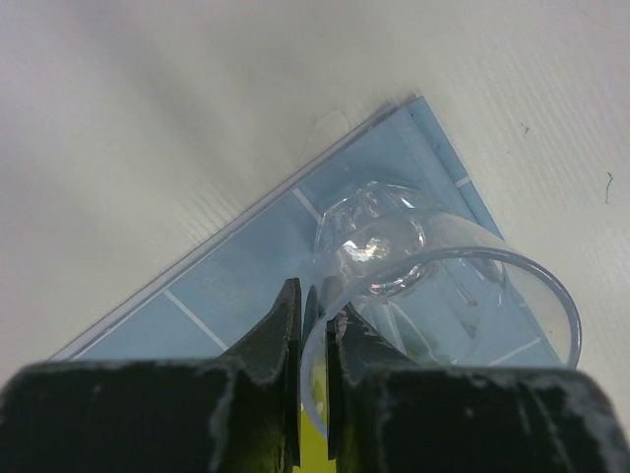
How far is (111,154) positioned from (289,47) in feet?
0.299

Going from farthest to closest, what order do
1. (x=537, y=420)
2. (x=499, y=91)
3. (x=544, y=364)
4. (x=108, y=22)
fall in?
(x=544, y=364) > (x=499, y=91) > (x=108, y=22) > (x=537, y=420)

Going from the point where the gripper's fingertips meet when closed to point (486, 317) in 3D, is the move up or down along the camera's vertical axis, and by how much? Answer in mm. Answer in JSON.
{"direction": "down", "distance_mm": 27}

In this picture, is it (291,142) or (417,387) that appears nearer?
(417,387)

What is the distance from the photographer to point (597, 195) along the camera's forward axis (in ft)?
0.656

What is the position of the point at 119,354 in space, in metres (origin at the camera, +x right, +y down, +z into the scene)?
(-0.106, 0.062, 0.199)

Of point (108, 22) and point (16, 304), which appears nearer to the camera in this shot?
point (108, 22)

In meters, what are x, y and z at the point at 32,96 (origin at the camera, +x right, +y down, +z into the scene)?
(-0.120, -0.058, 0.159)

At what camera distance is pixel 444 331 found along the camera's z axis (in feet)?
0.705

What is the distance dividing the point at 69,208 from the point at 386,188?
0.485 ft

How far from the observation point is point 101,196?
0.571ft

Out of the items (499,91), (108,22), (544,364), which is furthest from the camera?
(544,364)

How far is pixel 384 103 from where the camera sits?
17.5 cm

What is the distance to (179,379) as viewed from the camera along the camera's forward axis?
3.3 centimetres

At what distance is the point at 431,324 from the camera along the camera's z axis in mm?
213

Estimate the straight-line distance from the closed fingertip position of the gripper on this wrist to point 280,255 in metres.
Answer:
0.047

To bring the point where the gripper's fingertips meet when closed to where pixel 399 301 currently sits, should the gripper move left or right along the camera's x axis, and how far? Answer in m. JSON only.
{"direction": "right", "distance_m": 0.044}

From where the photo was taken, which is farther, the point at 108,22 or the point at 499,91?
the point at 499,91

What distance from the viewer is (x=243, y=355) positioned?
78mm

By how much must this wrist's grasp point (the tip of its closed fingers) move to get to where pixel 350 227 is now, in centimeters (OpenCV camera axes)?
(1.7, -2.3, 4.0)

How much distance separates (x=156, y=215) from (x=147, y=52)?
0.230 ft

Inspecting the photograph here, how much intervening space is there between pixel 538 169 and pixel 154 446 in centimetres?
21.0

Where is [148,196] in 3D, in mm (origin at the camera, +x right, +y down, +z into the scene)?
(-80, -18, 176)

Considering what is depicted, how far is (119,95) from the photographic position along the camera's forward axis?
162 mm

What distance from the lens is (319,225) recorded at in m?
0.189

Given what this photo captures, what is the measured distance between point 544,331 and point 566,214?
6.7 centimetres

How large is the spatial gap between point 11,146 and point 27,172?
12 millimetres
